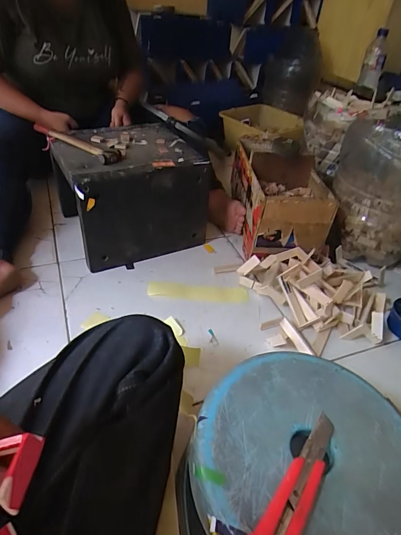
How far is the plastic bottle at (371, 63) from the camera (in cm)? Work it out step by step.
Edges: (383, 27), (366, 88)
Actual size ≈ 19.9 cm
Size in the image = √((383 − 366)² + (88 − 27)²) = 63 px
Focal length ≈ 350 px
Distance = focal length × actual size ÷ size in the image = 350 × 19.9 ÷ 63 = 110.6 cm
